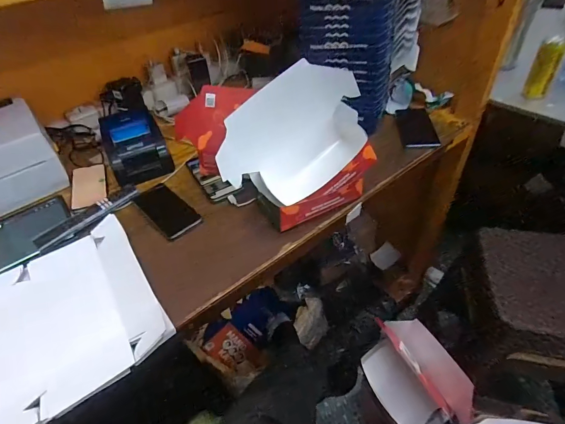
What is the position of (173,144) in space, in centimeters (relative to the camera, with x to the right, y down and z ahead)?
(-28.9, -17.7, 86.6)

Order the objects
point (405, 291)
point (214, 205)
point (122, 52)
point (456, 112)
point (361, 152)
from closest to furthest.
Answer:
point (361, 152), point (214, 205), point (456, 112), point (122, 52), point (405, 291)

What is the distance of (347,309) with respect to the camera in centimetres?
110.3

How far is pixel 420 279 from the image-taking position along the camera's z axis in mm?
1267

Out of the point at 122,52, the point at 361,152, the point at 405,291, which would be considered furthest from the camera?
the point at 405,291

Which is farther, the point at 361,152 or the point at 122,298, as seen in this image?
the point at 361,152

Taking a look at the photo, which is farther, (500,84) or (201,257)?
(500,84)

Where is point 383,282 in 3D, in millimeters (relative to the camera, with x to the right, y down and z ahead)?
(399, 282, 1361)

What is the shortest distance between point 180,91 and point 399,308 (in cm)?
114.6

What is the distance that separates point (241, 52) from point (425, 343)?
3.104ft

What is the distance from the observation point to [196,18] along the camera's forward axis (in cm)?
96.6

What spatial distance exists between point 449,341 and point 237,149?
1119 millimetres

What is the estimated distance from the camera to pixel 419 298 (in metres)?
1.29

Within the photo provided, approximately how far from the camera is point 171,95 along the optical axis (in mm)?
992

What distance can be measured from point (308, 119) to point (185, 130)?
24.7cm

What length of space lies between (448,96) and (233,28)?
2.069 ft

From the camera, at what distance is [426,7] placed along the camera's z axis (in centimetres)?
77.7

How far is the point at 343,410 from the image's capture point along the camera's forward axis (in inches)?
42.58

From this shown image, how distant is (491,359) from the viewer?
1156 millimetres

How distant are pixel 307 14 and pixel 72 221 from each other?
626mm

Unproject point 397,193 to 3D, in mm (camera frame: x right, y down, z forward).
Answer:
(376, -62, 1121)

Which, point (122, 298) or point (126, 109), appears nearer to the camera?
point (122, 298)

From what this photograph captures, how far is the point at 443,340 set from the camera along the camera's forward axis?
1.27 meters
